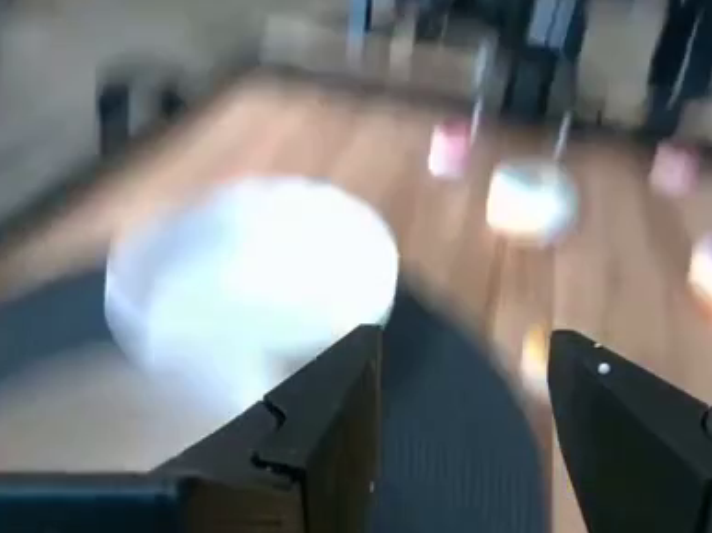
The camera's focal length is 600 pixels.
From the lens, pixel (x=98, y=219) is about 50.8 cm away.
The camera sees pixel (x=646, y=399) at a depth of 7.4 cm.
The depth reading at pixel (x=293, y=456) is 6.2 cm.
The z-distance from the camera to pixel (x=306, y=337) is 40.7 cm.
